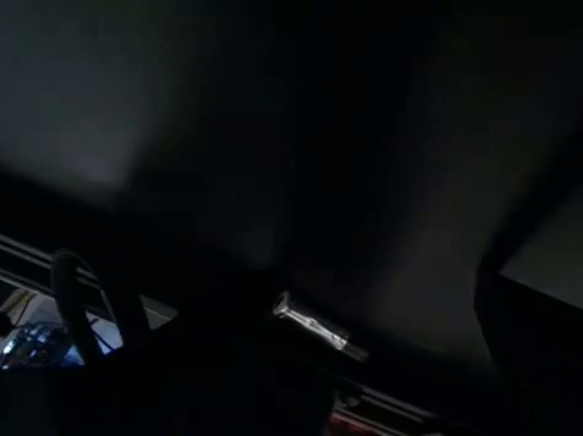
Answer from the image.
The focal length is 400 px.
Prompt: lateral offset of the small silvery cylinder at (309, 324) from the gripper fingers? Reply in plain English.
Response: Laterally, the small silvery cylinder at (309, 324) lies away from the gripper tips by 2.1 centimeters to the left.

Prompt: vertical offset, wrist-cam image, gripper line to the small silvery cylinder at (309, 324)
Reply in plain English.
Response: The up/down offset of the small silvery cylinder at (309, 324) from the tool axis, in the end effector's frame, is 3.7 centimeters down.

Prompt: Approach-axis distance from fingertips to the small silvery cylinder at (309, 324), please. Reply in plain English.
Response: Depth-wise, along the approach, the small silvery cylinder at (309, 324) lies in front of the fingers by 3.7 centimeters.

